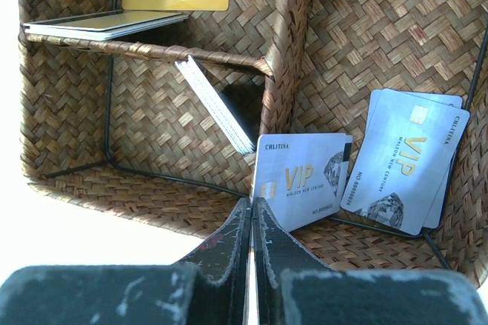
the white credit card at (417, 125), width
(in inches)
It's about 2.2in across.
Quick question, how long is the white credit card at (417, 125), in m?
Somewhere around 0.086m.
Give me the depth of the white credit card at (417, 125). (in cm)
It's about 20.7cm away.
